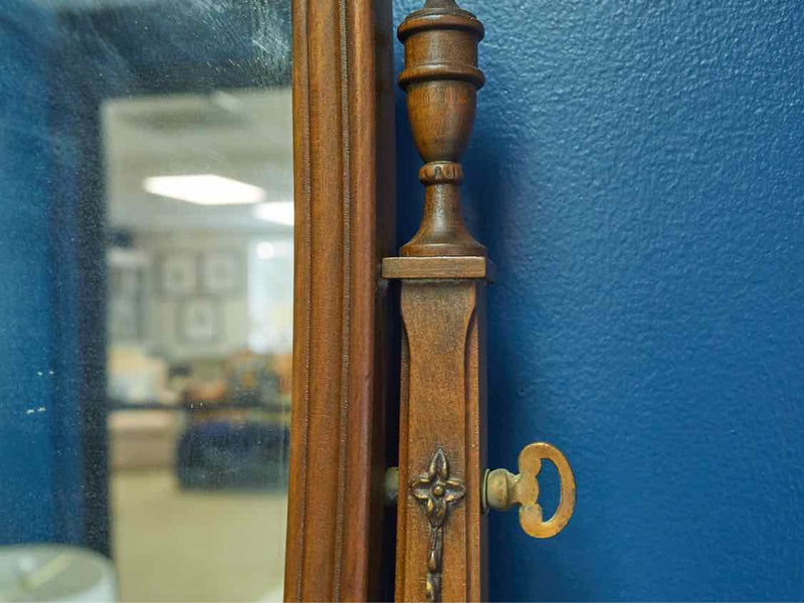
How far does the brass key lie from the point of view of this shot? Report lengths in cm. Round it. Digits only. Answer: 49
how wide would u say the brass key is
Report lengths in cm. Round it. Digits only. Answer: 4
